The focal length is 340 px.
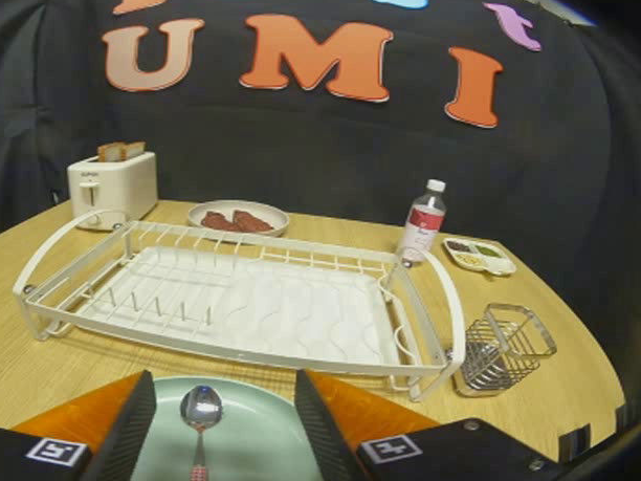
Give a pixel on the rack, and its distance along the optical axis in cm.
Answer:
(237,304), 41.1 cm

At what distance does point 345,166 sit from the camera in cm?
81.7

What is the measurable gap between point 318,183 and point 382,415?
76.9 cm

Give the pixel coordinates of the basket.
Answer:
[505,346]

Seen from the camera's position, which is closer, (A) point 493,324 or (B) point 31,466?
(B) point 31,466

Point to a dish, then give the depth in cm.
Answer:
(237, 219), 69.2 cm

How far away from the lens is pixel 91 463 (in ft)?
0.181

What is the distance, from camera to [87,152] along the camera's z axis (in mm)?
819

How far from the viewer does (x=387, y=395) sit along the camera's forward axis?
31.1 cm

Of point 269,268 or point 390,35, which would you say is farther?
point 390,35

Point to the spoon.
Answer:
(198, 456)

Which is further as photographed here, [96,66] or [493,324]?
[96,66]

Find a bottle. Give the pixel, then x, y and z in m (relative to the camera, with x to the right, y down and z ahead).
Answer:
(423,222), at (0.179, -0.036, 0.572)

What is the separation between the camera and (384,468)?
0.213 ft

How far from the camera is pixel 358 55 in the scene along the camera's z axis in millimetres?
705

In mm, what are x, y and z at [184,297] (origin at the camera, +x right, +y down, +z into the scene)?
(-170, 83, 406)

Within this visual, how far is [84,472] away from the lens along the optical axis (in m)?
0.050

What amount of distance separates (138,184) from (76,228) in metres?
0.166

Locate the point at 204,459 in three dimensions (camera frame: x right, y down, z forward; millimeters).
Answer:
(-71, 184, 192)

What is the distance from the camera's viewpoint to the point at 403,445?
0.246 feet

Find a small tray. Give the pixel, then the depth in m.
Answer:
(480, 256), 0.676 m

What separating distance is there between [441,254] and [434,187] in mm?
209

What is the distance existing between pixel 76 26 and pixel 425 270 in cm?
116.9
